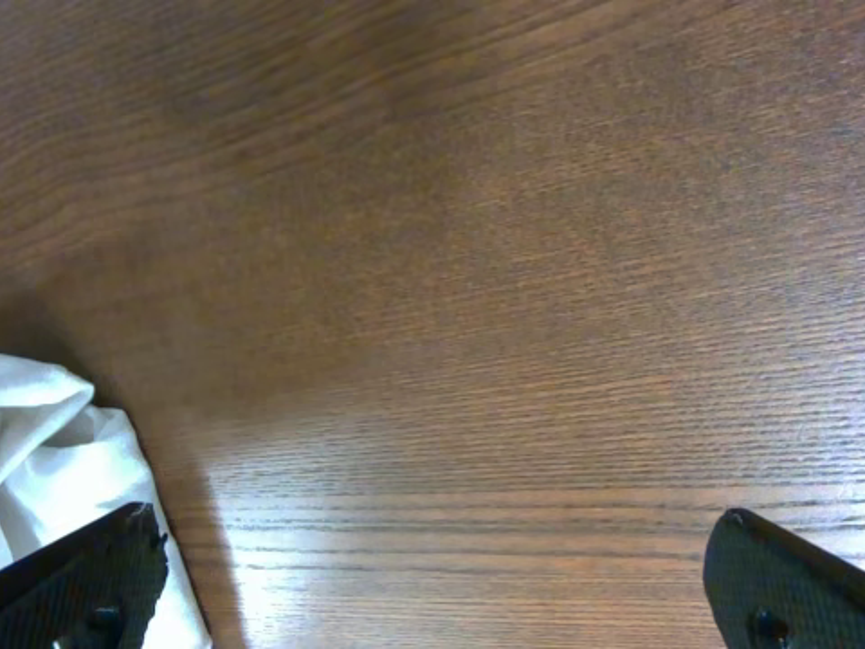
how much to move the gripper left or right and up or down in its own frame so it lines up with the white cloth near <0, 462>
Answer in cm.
left: 18.4; down: 8.4
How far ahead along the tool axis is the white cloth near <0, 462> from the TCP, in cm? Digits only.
12.5
